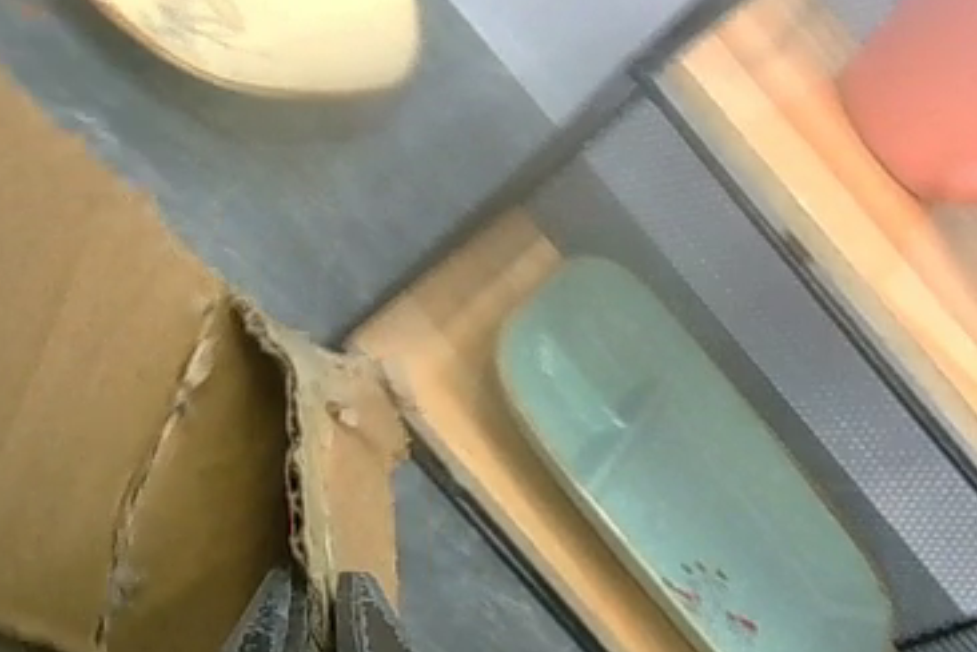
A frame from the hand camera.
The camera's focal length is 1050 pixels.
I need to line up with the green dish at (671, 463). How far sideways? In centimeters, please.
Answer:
right by 14.7 cm
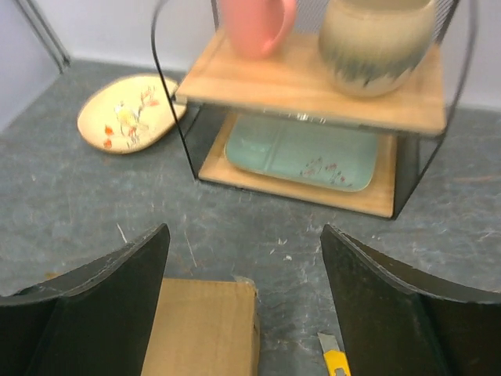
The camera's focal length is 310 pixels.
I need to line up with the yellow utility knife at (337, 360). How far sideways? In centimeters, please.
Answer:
right by 9.6 cm
